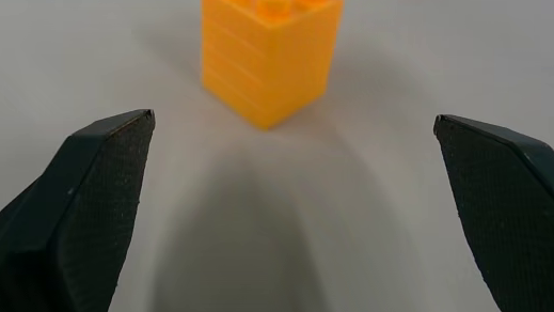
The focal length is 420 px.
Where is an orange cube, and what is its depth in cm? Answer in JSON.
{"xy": [270, 40], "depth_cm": 12.0}
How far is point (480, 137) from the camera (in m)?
0.083
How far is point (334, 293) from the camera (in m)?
0.097
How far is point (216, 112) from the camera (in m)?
0.138
